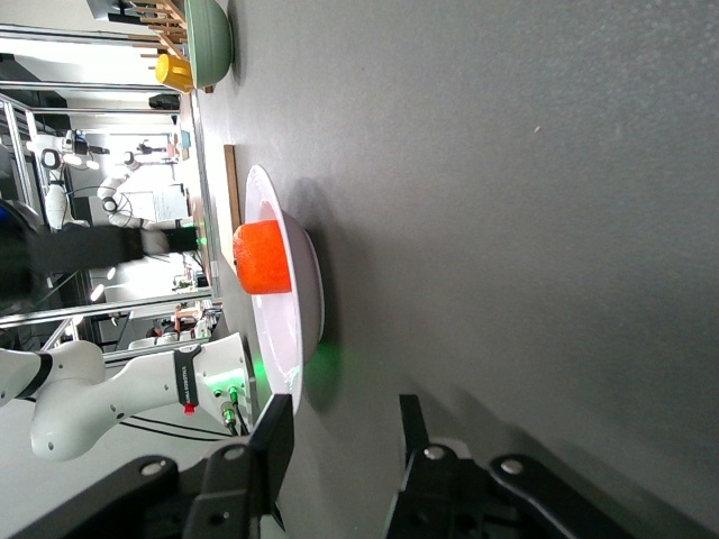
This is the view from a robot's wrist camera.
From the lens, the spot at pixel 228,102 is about 29 inches away.
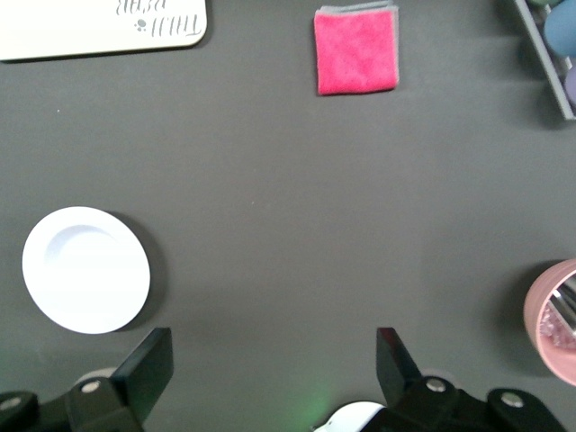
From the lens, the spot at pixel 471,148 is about 21 inches away.
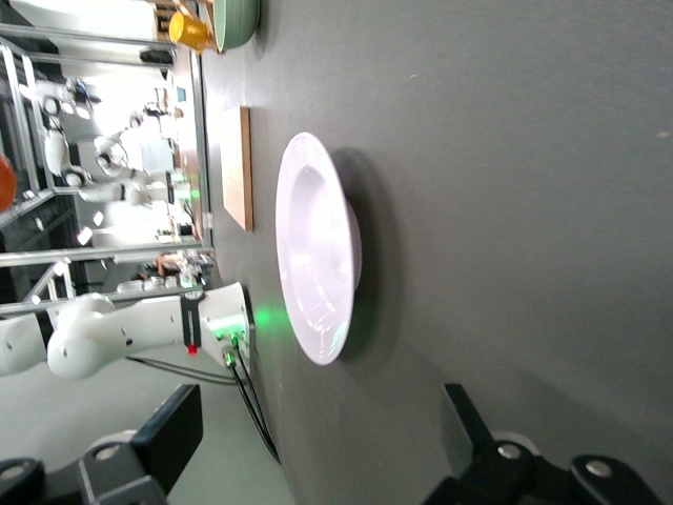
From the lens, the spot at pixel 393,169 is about 12 inches away.
